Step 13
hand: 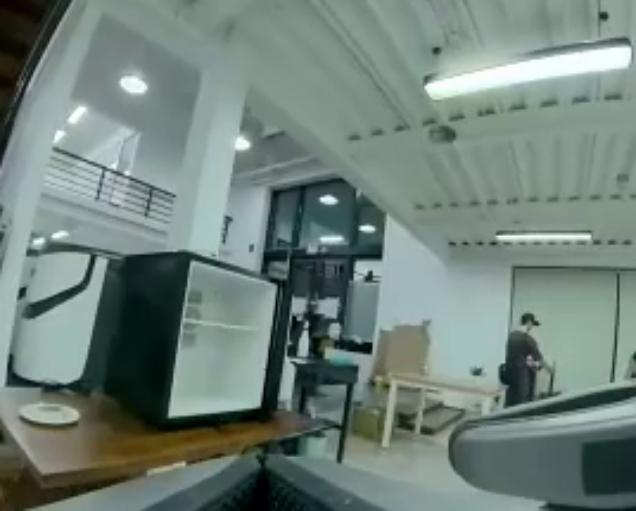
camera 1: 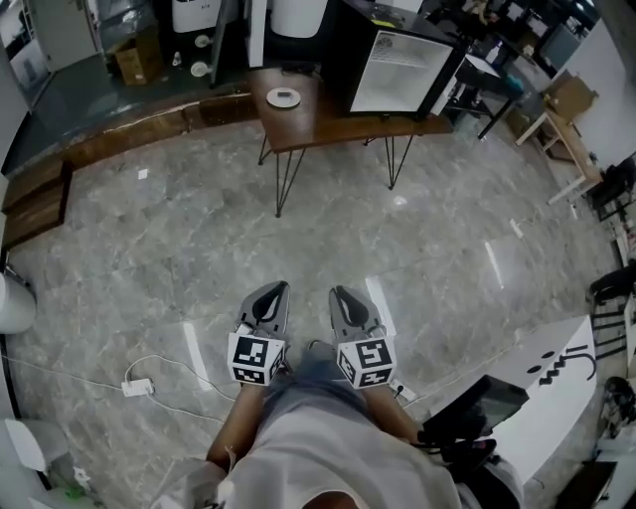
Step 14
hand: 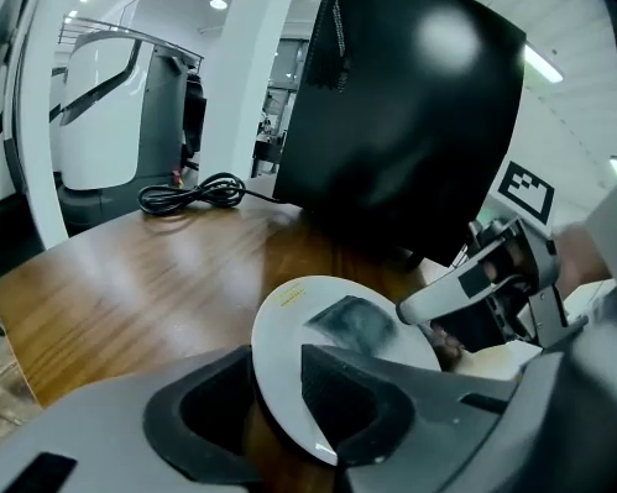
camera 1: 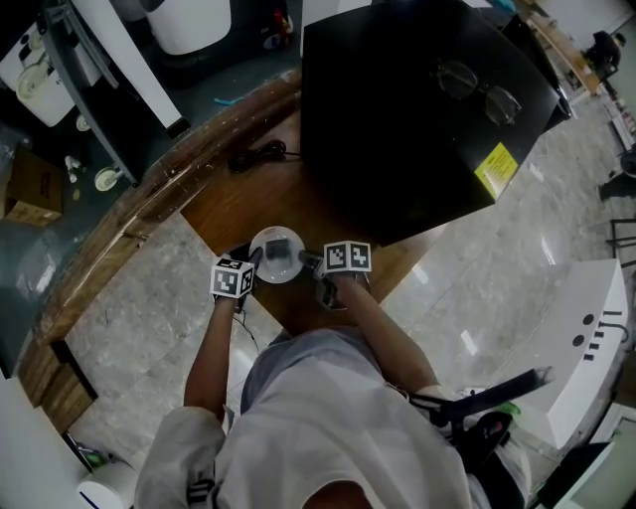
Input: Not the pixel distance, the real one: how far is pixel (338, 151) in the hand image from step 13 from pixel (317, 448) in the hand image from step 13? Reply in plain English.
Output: 3.40 m
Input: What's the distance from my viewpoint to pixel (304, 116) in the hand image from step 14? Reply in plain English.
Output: Close to 0.27 m.
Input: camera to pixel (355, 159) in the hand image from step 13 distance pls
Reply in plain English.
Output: 4.66 m, roughly.
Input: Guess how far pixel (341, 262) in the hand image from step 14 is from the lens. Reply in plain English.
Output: Maybe 0.27 m.
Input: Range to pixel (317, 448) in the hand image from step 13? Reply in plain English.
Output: 3.48 m.
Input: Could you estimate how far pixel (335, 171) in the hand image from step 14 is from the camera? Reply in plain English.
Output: The camera is 0.30 m from pixel (335, 171) in the hand image from step 14.
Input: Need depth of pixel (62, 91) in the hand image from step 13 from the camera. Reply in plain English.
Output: It's 1.91 m away.
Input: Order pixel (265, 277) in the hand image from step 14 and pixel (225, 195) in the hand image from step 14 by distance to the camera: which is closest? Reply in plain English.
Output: Closer: pixel (265, 277) in the hand image from step 14
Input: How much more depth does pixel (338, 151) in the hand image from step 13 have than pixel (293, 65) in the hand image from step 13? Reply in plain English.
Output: by 0.99 m
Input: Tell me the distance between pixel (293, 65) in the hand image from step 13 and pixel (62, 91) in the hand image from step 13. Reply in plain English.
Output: Around 2.13 m.
